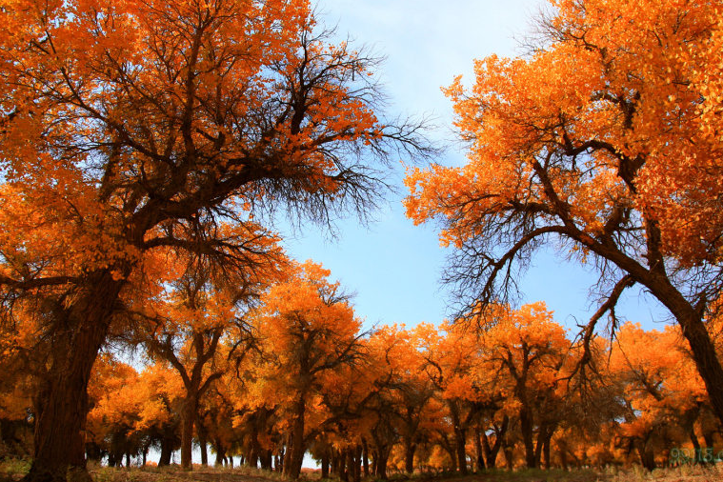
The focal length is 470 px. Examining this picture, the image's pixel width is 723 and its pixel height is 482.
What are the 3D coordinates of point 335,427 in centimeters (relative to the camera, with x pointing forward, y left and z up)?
(2578, 136, -982)

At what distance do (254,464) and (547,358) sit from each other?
20696 mm

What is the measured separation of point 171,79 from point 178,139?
115 centimetres

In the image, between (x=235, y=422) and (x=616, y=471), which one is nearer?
(x=616, y=471)

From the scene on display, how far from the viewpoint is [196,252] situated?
8.41 metres

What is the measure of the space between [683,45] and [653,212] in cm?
275

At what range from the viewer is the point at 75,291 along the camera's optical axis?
8.66 meters

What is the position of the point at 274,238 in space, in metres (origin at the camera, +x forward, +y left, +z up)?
(9.47, 1.73, 0.06)

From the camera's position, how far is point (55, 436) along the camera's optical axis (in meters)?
7.02

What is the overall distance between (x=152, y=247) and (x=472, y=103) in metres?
7.22

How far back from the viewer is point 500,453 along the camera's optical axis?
49.8 meters

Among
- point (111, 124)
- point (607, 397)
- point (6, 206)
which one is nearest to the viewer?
point (111, 124)

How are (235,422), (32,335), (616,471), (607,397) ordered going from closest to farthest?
1. (32,335)
2. (616,471)
3. (607,397)
4. (235,422)

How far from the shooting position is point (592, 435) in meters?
11.8

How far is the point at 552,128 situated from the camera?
9118 mm

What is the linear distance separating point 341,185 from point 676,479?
11.3m

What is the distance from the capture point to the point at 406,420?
1120 inches

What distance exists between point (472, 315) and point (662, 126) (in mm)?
5005

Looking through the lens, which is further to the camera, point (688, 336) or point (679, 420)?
point (679, 420)

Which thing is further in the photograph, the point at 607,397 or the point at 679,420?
the point at 679,420

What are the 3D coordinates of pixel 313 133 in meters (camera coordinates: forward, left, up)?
(8.15, 0.83, 1.88)

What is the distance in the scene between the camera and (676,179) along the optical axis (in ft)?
22.7

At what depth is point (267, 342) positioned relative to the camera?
20.8m
